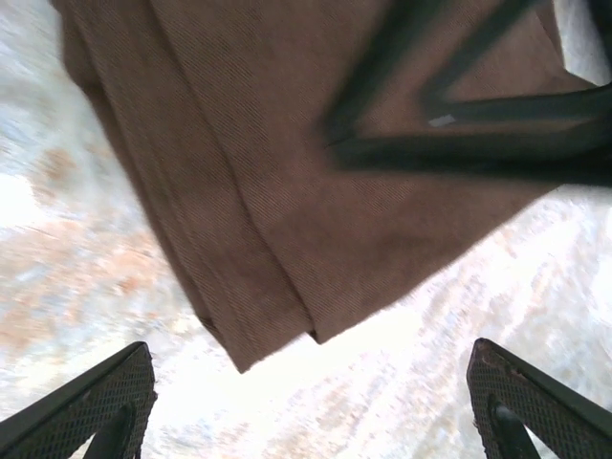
Question: Which of these two is further from the camera: the spot at (72, 86), the spot at (377, 426)?
Answer: spot at (377, 426)

Question: Which of these two is further from the camera: the pants @ (288, 143), the spot at (378, 369)?
Answer: spot at (378, 369)

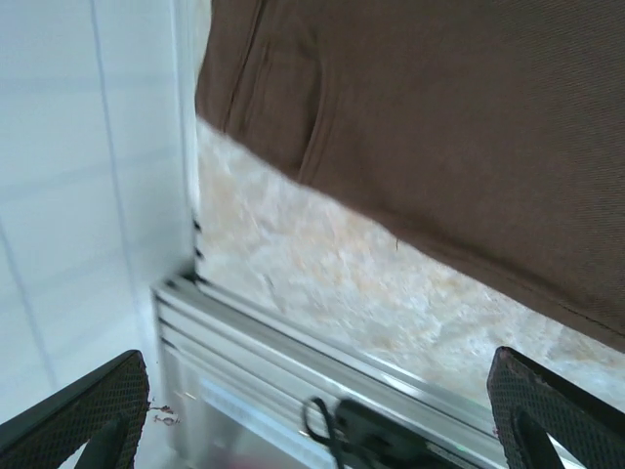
Question: Which of these two is further from the camera: the brown cloth @ (440, 127), the rail @ (293, 372)?
Answer: rail

Question: Which of these two is further from the camera: the spot at (165, 248), the spot at (36, 414)?
Answer: spot at (165, 248)

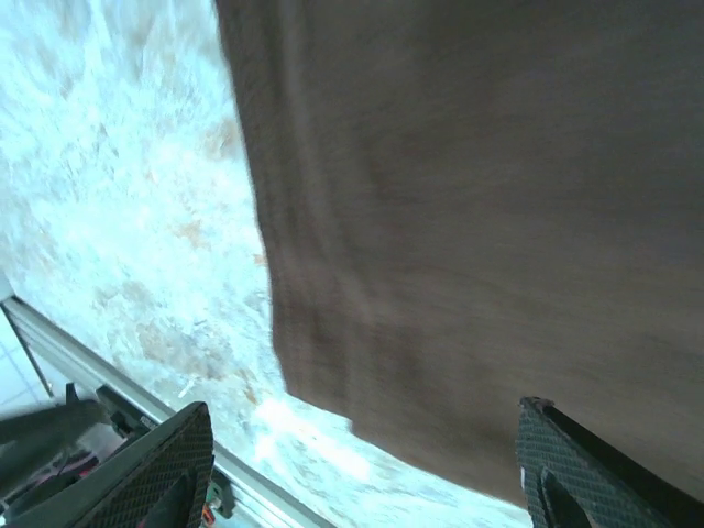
Question: Which of these two is further from the camera: the brown cloth @ (495, 220), the spot at (101, 222)?
Answer: spot at (101, 222)

Question: Which of these two is further from the camera: the spot at (363, 374), the spot at (637, 395)?
Answer: spot at (363, 374)

